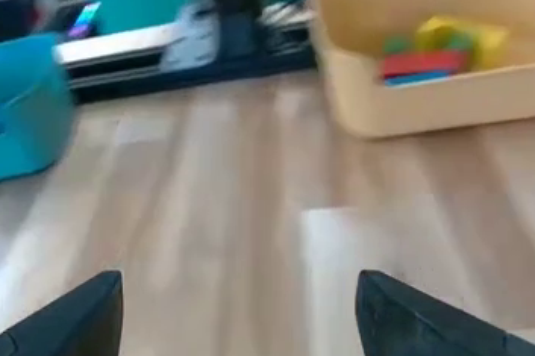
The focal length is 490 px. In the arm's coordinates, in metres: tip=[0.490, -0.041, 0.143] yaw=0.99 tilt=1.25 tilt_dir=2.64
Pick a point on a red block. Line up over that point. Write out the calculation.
Red block: at (441, 61)
Spot straight below the gripper: below the image
Offset right in the image ≈ 0.161 m
Offset up in the image ≈ 0.302 m
Image right, in the arm's axes = (cos(yaw), sin(yaw)) = (cos(0.99), sin(0.99)) = (0.549, 0.836)
Image up, in the arm's axes = (-sin(yaw), cos(yaw)) = (-0.836, 0.549)
Move = offset right * image right + offset up * image up = 0.161 * (0.549, 0.836) + 0.302 * (-0.836, 0.549) = (-0.164, 0.300) m
Target = tip + move = (0.490, -0.041) + (-0.164, 0.300) = (0.326, 0.259) m
Length of the move = sqrt((-0.164)^2 + 0.300^2) = 0.342 m
Already lined up (within 0.02 m)? 0.342 >= 0.02, so no
